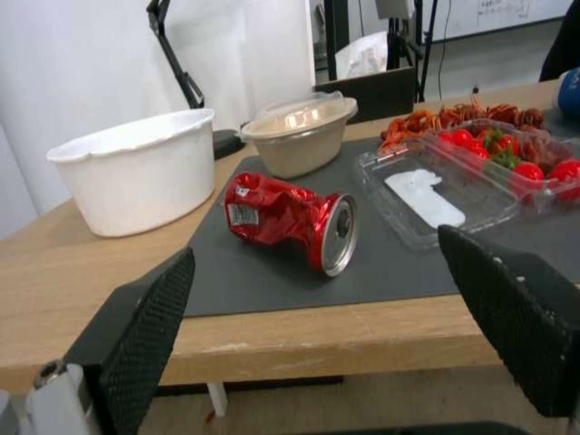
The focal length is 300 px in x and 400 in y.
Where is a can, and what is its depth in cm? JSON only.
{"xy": [290, 217], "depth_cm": 24.8}
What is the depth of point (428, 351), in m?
0.178
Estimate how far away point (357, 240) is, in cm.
27.6
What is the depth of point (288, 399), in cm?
107.6
